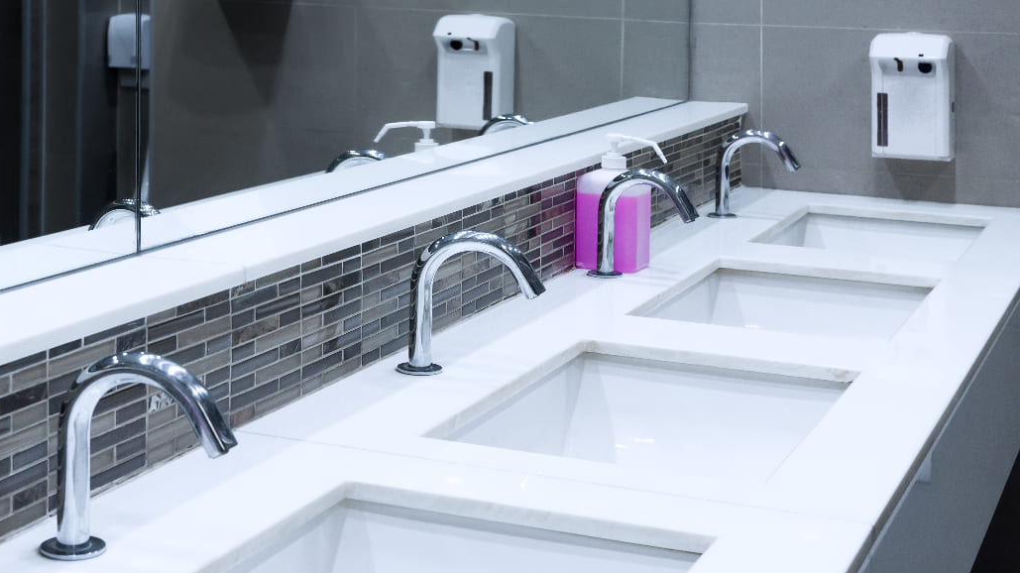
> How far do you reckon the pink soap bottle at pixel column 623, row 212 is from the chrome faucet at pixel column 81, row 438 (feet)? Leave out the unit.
3.8
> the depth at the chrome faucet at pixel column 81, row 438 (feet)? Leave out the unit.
6.6
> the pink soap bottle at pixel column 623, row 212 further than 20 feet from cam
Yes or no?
No.
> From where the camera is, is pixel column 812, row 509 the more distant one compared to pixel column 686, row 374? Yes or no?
No.
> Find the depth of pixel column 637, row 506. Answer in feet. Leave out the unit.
7.2
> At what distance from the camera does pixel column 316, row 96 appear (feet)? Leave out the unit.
8.7
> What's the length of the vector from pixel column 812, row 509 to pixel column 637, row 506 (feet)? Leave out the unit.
0.5
